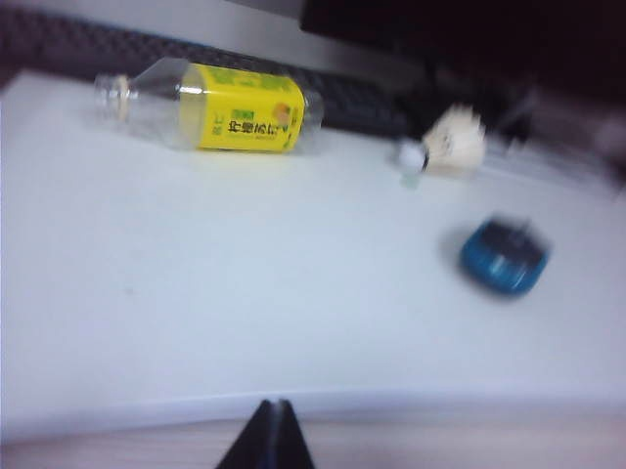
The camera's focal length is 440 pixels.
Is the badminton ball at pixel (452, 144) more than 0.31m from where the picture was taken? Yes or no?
Yes.
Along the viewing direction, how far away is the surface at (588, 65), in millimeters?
522mm.
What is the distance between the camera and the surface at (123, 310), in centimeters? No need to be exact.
22cm.
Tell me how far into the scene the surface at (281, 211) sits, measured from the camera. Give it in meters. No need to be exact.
0.33m.
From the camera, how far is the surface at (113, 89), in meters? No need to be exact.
0.32m.
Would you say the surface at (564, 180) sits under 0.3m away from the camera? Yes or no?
No.
